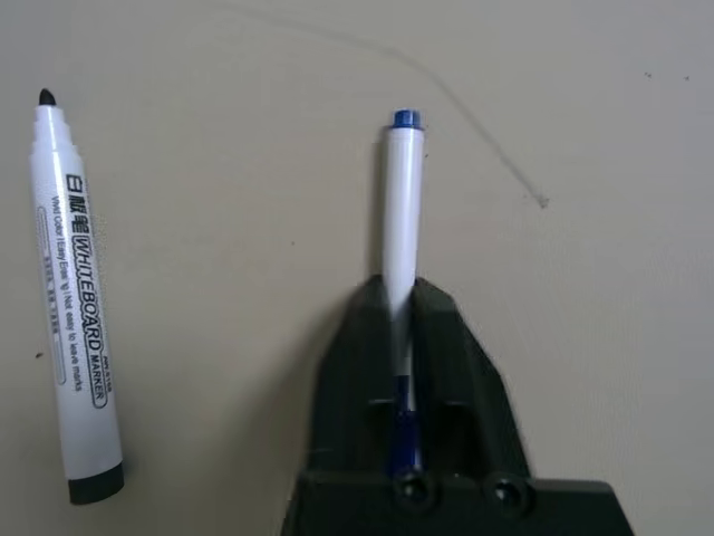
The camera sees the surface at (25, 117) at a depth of 0.135 m.
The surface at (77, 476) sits 0.129 m from the camera.
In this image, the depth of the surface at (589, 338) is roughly 0.126 m.
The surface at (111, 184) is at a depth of 0.134 m.
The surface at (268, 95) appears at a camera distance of 0.131 m.
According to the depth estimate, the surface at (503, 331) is 0.128 m from the camera.
